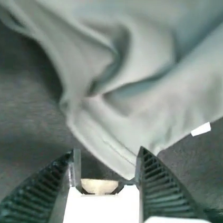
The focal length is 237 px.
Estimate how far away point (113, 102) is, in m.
0.153
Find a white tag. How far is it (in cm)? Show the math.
Position in the image: (201, 129)
Opposite edges: (191, 135), (209, 126)
Apparent span = √((209 - 191)² + (135 - 126)²) = 20 px
Actual span ≈ 1.4 cm
Distance from the camera = focal length · actual span / apparent span = 237 · 1.4 / 20 = 16.6 cm
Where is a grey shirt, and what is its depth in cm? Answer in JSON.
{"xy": [163, 69], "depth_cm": 14.6}
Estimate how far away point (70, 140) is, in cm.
18.2
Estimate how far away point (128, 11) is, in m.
0.130
